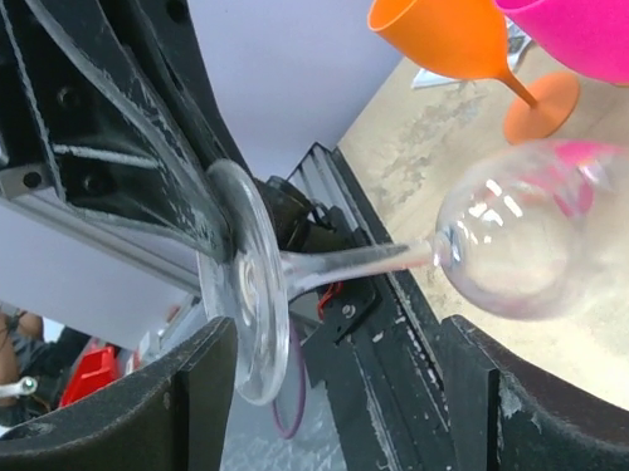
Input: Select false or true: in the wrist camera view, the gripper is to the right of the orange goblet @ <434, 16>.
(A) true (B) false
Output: B
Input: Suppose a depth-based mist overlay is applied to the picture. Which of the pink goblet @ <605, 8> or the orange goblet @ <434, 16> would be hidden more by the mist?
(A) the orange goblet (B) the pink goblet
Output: A
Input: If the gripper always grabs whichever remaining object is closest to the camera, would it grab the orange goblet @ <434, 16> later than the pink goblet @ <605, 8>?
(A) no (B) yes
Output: B
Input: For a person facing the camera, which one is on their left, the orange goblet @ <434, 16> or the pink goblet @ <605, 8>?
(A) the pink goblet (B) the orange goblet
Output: A
